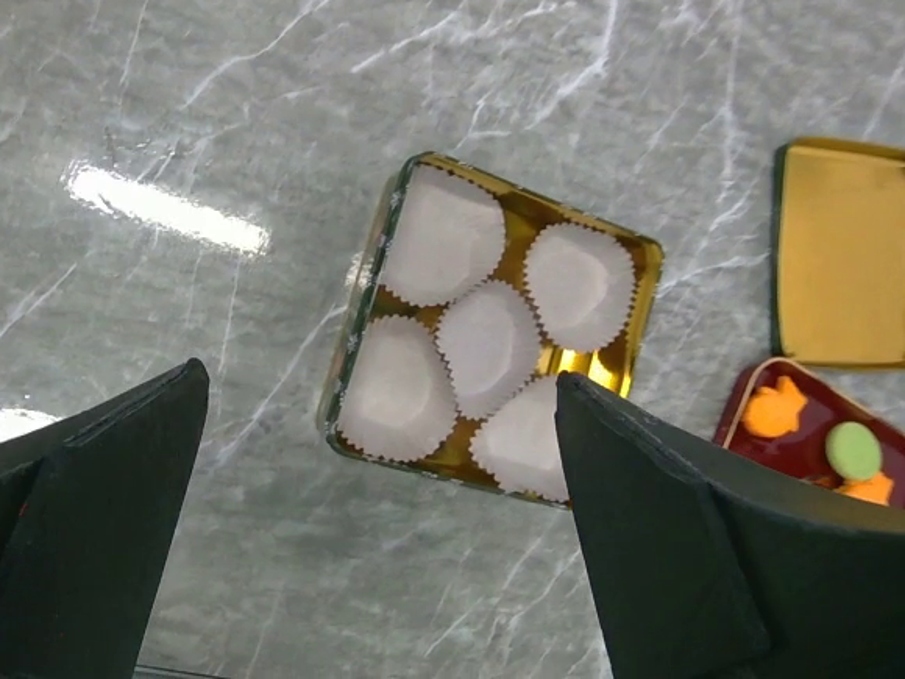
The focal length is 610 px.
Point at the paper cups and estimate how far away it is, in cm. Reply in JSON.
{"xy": [487, 348], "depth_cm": 36.2}
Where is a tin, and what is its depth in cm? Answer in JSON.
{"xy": [376, 264], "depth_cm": 33.2}
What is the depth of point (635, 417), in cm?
11.0
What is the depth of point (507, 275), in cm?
37.6
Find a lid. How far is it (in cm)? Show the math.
Position in the image: (843, 250)
Opposite edges: (837, 139), (837, 367)
Span in the image = 367 - 139 = 228 px
Actual span ~ 17.9 cm
Depth = focal length * actual span / span in the image = 610 * 17.9 / 228 = 47.9 cm
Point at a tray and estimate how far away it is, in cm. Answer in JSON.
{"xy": [741, 400], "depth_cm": 42.9}
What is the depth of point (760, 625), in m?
0.07
